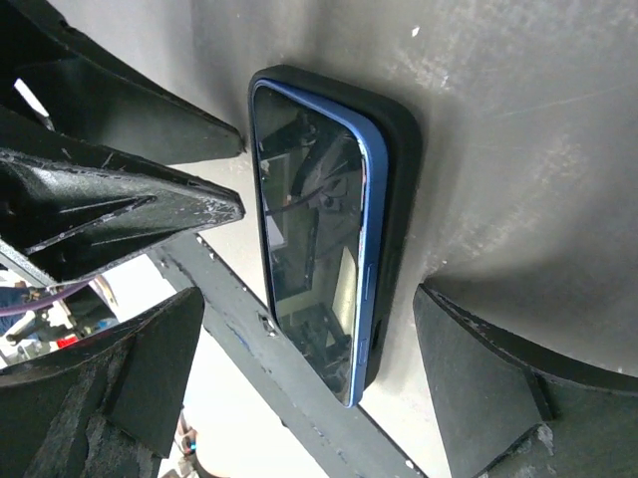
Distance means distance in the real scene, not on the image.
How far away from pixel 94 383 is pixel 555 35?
120 millimetres

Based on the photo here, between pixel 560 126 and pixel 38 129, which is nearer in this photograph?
pixel 560 126

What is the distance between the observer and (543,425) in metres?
0.067

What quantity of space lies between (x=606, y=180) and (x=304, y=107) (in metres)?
0.086

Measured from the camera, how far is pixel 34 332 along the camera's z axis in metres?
2.516

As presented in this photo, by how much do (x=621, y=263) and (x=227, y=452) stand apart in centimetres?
60.2

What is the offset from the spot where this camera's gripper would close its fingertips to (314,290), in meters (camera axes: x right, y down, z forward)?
(0.002, 0.001, 0.022)

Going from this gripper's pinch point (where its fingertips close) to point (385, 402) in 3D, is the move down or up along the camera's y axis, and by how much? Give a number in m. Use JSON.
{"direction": "down", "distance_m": 0.065}

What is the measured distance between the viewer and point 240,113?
183 millimetres

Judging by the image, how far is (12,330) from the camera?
95.46 inches

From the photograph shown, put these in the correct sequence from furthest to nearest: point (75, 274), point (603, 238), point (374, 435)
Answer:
1. point (374, 435)
2. point (75, 274)
3. point (603, 238)

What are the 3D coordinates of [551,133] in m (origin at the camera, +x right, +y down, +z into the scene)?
(0.056, -0.026, 0.094)

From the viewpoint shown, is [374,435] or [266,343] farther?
[266,343]

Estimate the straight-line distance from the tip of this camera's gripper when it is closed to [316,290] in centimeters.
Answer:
2.1

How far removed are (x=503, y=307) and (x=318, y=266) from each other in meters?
0.070

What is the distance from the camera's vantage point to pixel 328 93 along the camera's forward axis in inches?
4.89

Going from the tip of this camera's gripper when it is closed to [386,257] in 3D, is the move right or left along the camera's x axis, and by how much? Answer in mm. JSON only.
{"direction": "right", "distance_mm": 27}

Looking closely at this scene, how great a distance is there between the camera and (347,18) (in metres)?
0.120

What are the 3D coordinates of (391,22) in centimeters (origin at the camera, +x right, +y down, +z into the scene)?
(2.1, -6.3, 11.0)

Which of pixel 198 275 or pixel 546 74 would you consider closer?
pixel 546 74

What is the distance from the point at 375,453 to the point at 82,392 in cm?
21.0

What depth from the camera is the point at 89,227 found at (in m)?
0.147

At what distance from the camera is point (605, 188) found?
91 mm

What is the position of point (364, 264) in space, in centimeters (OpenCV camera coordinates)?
(1.5, 0.8, 13.3)

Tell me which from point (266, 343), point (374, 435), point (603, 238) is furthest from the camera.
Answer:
point (266, 343)

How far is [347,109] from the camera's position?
117 millimetres

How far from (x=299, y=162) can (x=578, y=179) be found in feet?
0.281
